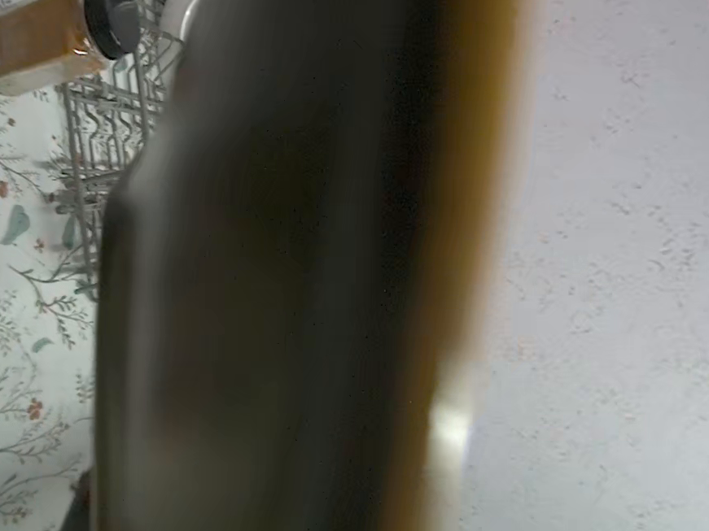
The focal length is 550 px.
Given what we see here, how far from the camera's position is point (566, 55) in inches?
30.09

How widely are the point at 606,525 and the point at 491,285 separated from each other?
275 millimetres

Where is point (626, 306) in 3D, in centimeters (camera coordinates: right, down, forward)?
(28.6, 3.6, 78.4)

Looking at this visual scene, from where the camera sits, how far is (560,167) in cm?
77.6

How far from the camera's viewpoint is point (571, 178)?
0.777 m

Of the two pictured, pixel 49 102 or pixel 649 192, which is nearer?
pixel 49 102

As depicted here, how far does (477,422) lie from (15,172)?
2.150ft

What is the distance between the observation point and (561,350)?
79.5cm

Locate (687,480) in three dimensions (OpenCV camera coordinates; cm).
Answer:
(33.3, 20.9, 79.5)

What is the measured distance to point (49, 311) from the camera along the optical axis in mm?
346

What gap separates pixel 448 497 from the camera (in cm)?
82.4

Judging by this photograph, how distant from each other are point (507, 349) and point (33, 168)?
0.626 metres

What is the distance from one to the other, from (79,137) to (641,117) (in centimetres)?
64.4

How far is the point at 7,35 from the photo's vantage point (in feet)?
0.883

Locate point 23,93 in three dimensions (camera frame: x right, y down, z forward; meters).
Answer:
(-0.211, -0.104, 0.306)

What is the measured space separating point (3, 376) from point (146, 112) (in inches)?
11.25

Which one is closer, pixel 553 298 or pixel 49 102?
pixel 49 102

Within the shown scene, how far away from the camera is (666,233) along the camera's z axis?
77.3cm

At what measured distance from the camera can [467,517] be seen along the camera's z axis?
0.824 meters

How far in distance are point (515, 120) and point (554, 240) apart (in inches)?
5.63
